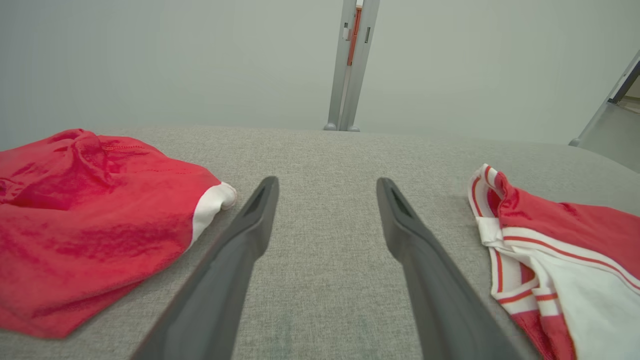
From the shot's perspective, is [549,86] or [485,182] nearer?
[485,182]

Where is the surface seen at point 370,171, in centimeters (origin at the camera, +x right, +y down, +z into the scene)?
(6.3, -0.1, 30.1)

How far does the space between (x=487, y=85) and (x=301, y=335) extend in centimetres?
85.9

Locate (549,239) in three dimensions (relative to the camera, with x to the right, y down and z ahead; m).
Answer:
(0.196, 0.058, 0.201)

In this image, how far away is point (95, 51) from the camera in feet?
1.763

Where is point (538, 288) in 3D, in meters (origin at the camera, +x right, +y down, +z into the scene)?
(0.157, 0.084, 0.169)

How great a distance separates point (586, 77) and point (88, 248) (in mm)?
1260

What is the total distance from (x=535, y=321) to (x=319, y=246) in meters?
0.160

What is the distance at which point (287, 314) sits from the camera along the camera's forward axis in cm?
15.9

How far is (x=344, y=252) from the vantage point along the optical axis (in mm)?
201

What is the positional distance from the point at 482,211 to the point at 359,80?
0.515m

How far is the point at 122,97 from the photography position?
605mm

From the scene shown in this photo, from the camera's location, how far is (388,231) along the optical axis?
8.6 centimetres

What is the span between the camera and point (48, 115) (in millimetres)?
599

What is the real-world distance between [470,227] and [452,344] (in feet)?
0.735

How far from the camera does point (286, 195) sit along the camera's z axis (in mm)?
248

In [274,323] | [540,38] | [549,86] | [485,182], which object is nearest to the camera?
[274,323]

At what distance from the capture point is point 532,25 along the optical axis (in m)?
0.640

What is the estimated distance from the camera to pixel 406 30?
60.5 centimetres

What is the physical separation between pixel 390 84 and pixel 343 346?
666 millimetres

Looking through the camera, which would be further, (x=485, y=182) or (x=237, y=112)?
(x=237, y=112)

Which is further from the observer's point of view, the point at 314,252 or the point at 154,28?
the point at 154,28

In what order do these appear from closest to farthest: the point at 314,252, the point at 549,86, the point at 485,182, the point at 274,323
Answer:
the point at 274,323, the point at 314,252, the point at 485,182, the point at 549,86
